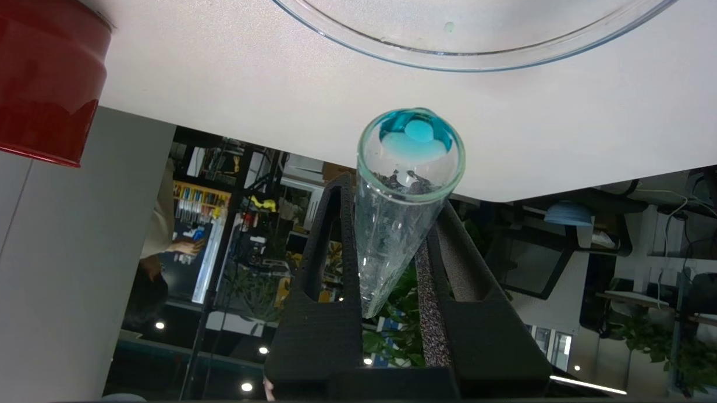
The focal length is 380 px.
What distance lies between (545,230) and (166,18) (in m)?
2.102

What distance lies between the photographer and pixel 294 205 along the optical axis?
3.004 metres

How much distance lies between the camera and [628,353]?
2774 millimetres

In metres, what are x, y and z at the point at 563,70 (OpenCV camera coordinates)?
(0.091, -0.059, 0.168)

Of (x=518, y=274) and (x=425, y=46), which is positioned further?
(x=518, y=274)

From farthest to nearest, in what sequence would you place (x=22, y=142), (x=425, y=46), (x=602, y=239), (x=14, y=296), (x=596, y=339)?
(x=596, y=339)
(x=602, y=239)
(x=14, y=296)
(x=22, y=142)
(x=425, y=46)

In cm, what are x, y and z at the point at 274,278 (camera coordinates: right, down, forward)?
(-65.4, 60.5, 292.2)

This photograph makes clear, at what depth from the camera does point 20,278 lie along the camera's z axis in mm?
497

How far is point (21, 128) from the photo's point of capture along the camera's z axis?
185mm

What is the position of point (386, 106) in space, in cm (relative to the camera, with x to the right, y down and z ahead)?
(1.9, -6.6, 25.8)

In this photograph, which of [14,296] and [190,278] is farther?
[190,278]

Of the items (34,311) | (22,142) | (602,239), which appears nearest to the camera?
(22,142)

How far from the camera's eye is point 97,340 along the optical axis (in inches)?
29.26

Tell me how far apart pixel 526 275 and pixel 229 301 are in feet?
7.218

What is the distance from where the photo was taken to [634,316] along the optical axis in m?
2.623

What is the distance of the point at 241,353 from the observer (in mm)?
3237

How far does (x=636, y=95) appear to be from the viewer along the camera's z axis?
173 mm

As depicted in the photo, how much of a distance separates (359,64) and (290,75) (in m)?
0.059

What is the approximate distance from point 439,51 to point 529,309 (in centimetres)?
323.6

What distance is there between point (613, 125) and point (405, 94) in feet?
0.382

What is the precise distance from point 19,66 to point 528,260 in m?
2.216

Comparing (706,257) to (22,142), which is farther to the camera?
(706,257)

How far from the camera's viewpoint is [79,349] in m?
0.688
